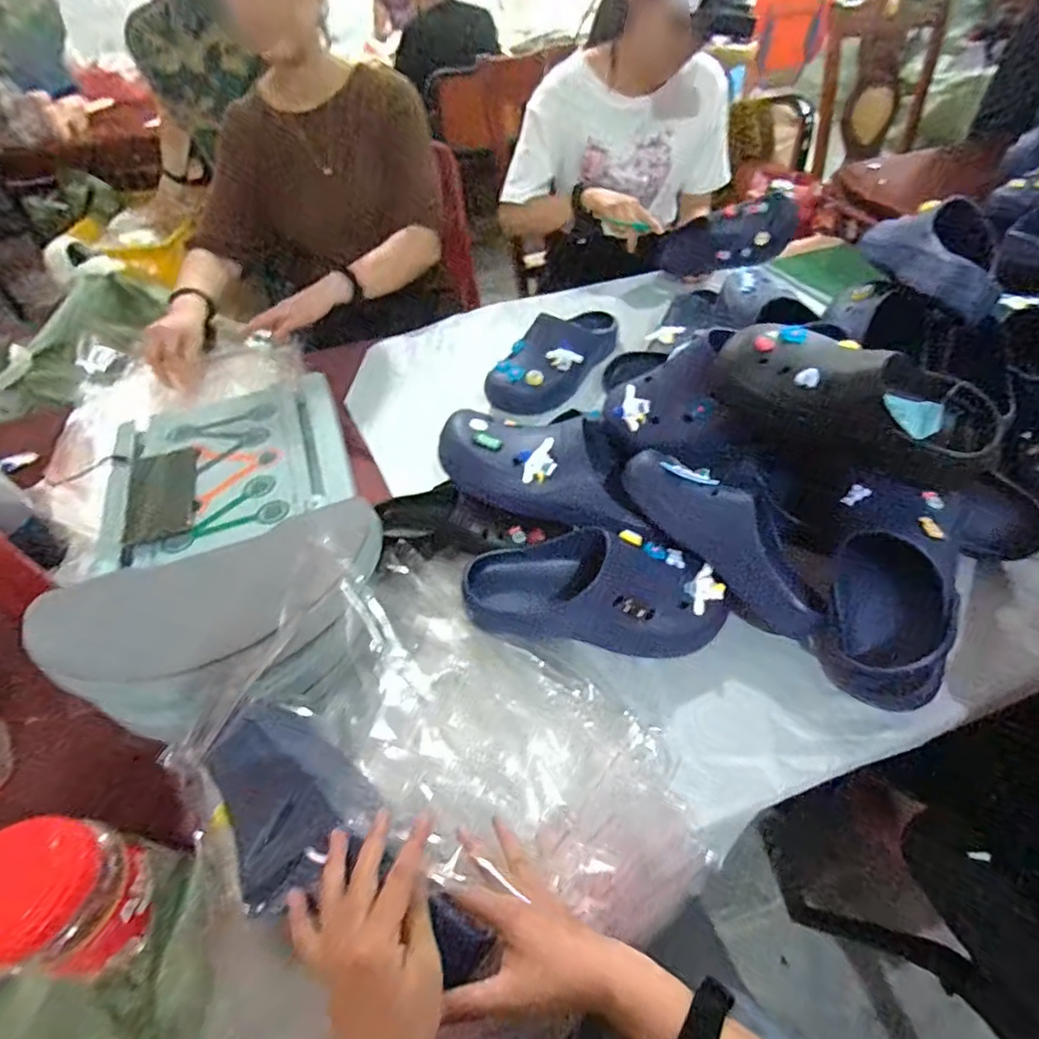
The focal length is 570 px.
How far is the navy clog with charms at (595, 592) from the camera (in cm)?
60.0
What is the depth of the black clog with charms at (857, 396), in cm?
58.6
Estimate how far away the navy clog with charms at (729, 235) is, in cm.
103.4
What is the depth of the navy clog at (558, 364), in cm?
91.5
